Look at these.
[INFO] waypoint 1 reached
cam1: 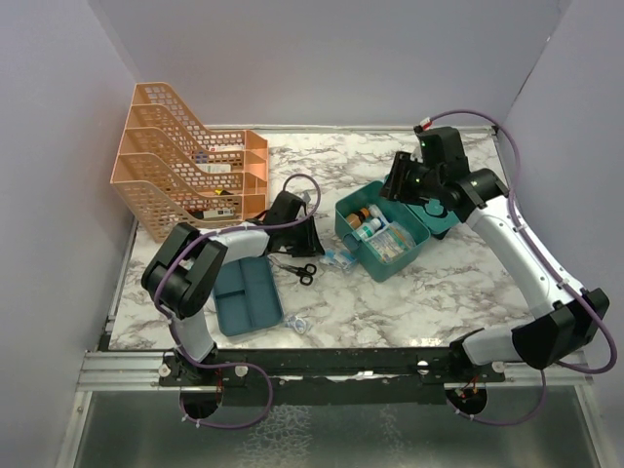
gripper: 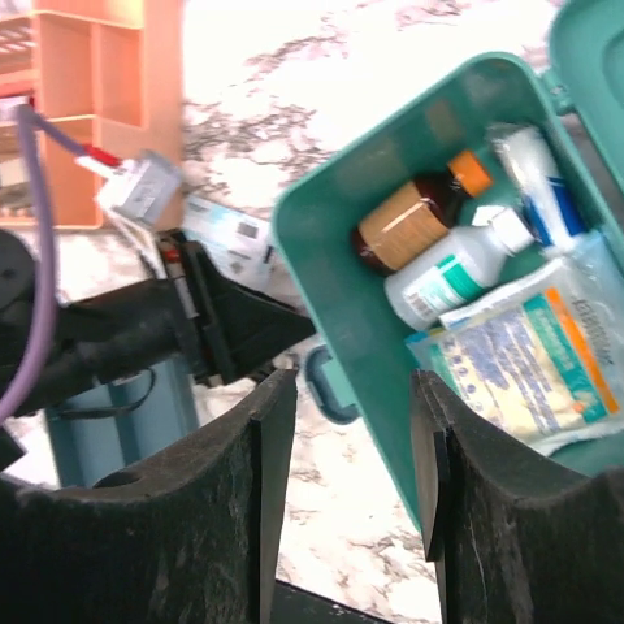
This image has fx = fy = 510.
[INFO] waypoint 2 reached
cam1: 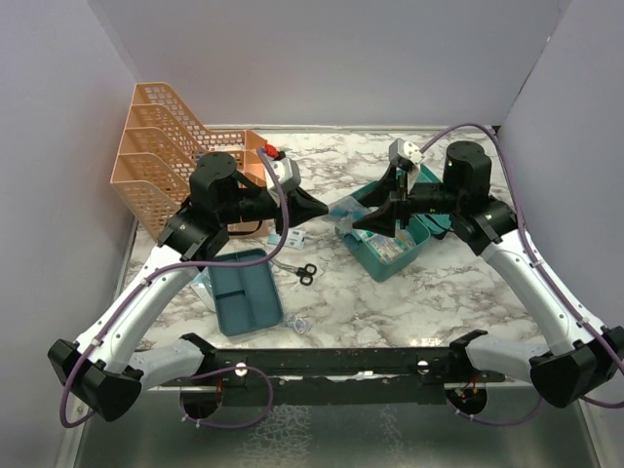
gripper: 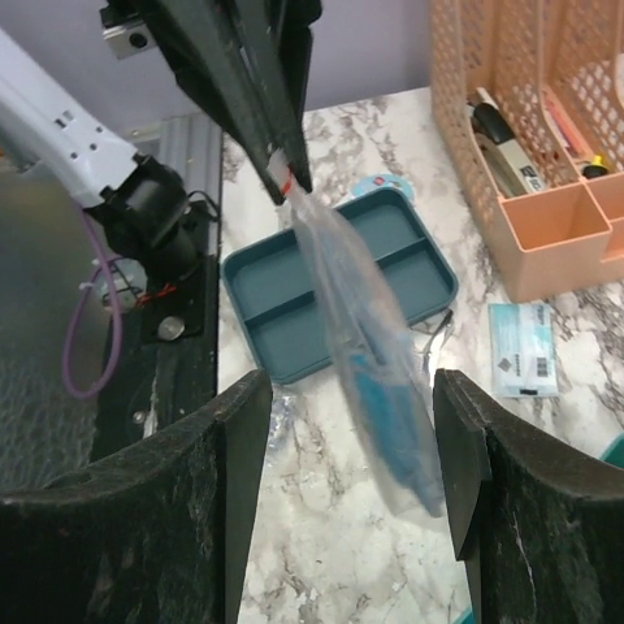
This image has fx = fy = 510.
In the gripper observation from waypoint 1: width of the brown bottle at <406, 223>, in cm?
4.2 centimetres.
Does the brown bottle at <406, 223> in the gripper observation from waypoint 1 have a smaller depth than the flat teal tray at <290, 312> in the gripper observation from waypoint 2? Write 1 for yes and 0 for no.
1
